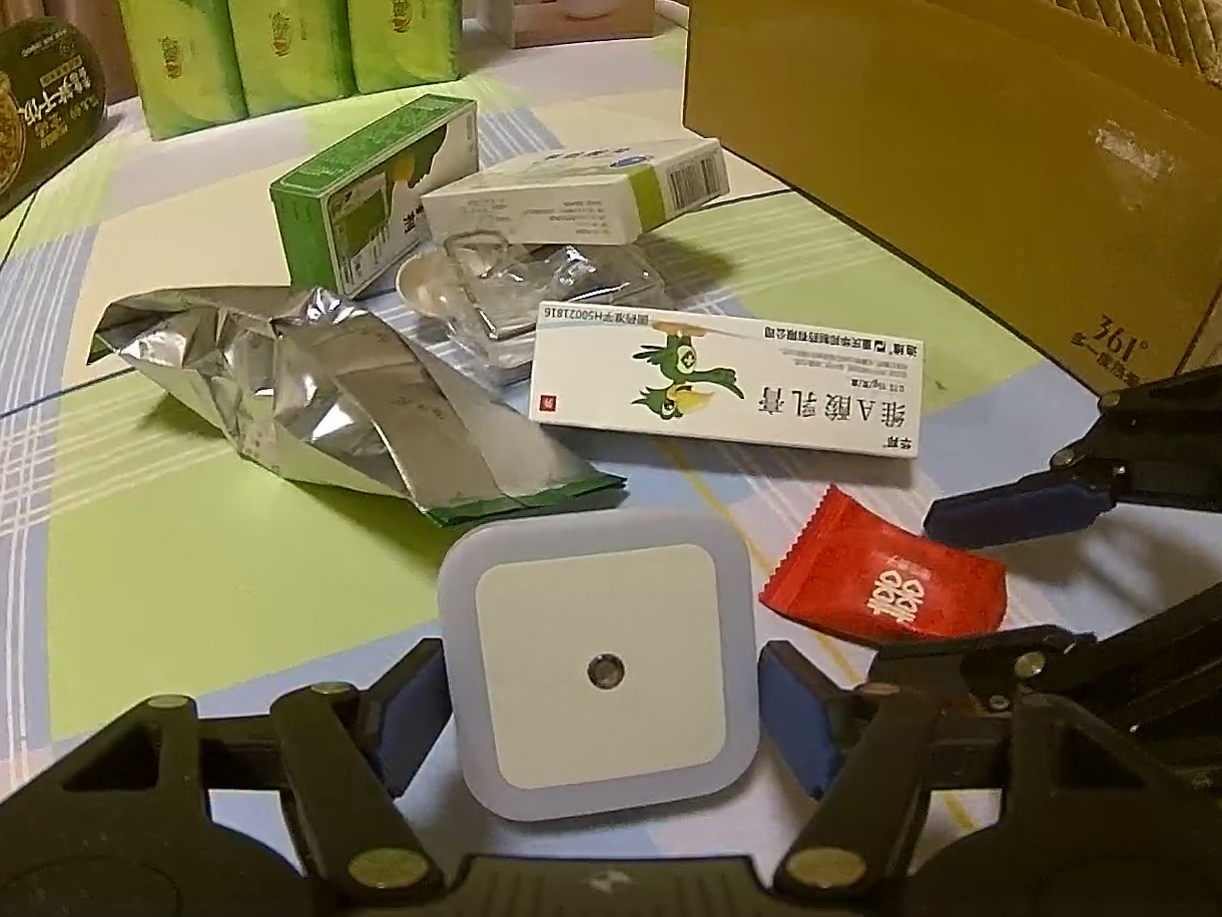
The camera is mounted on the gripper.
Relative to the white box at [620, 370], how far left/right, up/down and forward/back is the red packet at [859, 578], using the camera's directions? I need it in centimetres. 6.5 cm right, then 6.0 cm down, then 3.0 cm back
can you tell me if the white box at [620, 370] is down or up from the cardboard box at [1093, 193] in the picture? Down
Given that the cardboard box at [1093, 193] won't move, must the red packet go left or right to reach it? Right
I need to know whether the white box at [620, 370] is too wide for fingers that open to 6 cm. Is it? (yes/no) No
